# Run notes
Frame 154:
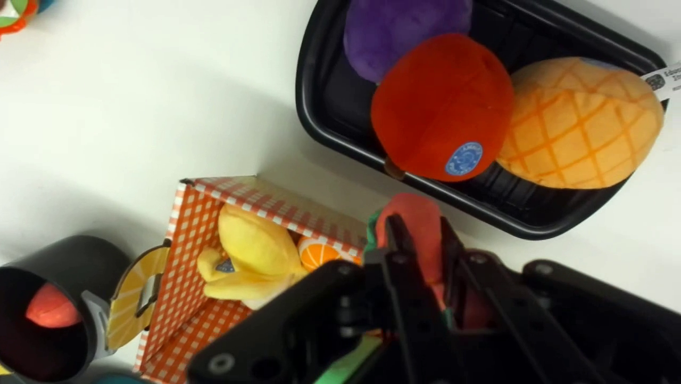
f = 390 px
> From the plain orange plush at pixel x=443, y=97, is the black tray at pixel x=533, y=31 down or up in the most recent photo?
Up
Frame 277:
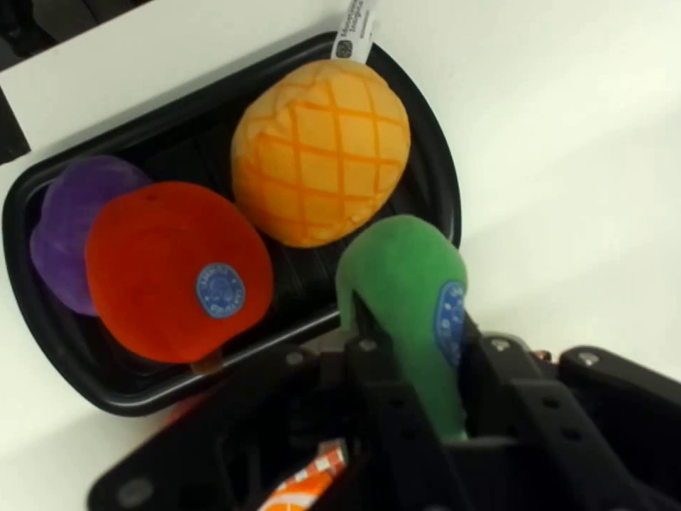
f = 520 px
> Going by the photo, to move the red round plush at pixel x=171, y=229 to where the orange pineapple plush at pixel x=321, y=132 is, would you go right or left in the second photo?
Right
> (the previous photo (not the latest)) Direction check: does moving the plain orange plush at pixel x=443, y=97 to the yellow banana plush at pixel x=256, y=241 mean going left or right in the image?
Left
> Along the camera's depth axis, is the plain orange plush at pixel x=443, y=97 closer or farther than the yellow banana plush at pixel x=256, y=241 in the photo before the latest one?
Closer
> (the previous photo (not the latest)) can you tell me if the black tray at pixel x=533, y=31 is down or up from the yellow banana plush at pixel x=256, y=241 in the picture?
Up
